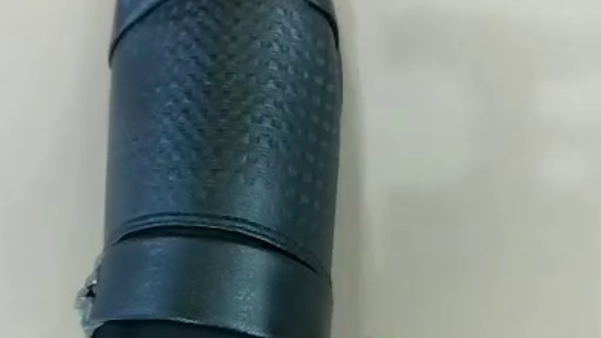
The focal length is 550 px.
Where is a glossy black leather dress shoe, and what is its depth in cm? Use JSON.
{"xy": [210, 310], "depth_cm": 12.7}
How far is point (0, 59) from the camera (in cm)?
23.4
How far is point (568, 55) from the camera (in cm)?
17.5
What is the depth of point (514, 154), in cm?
18.9
